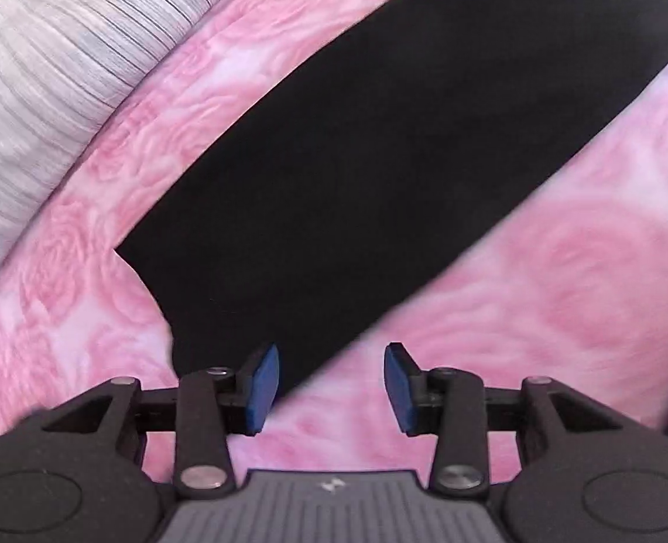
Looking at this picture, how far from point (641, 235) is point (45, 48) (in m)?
0.522

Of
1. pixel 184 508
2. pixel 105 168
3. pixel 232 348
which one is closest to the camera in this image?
pixel 184 508

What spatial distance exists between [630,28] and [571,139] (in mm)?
129

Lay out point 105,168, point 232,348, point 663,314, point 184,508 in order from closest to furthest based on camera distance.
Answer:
point 184,508
point 663,314
point 232,348
point 105,168

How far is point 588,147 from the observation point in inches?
9.31

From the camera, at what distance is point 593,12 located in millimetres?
255

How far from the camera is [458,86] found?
0.903 ft

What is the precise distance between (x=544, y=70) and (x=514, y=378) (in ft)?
0.677

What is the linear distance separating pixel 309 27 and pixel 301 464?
0.353 meters

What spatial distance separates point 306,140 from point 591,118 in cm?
20.0

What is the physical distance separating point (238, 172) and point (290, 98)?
71mm

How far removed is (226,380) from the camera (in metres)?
0.106

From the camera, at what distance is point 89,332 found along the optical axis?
0.339m

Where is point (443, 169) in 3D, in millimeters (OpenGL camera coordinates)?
(69, 63, -264)

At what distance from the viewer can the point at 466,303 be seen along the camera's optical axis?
24.2 cm

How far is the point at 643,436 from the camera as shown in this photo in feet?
0.206

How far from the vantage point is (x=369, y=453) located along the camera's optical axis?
236mm

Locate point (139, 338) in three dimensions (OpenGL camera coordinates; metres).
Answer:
(-0.152, -0.053, -0.316)

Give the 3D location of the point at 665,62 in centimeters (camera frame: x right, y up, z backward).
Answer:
(24.7, 15.0, -22.6)

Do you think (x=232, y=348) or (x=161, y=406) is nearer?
(x=161, y=406)

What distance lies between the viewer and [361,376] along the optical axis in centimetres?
25.1

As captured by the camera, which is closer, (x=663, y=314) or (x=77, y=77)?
(x=663, y=314)

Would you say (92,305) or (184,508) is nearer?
(184,508)
